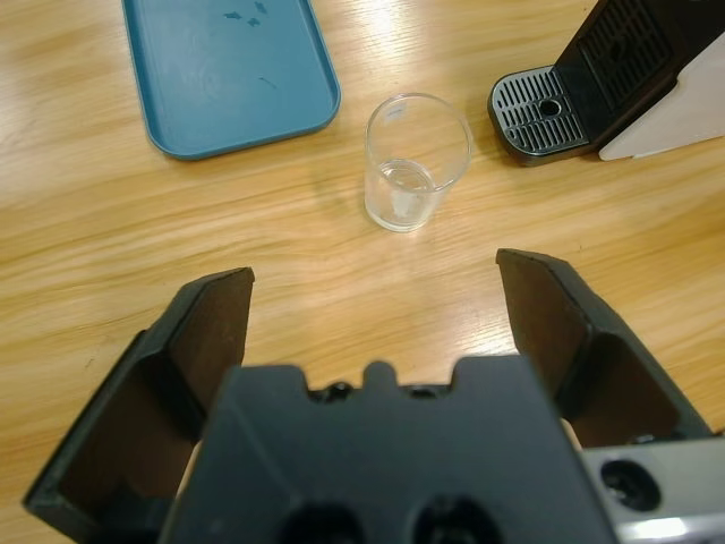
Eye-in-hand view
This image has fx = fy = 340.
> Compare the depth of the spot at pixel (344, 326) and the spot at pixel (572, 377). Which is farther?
spot at pixel (344, 326)
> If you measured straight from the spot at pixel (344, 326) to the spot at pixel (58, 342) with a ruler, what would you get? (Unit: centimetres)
22
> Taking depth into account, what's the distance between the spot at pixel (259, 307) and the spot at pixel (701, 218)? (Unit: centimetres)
43
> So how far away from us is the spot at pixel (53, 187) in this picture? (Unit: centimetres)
28
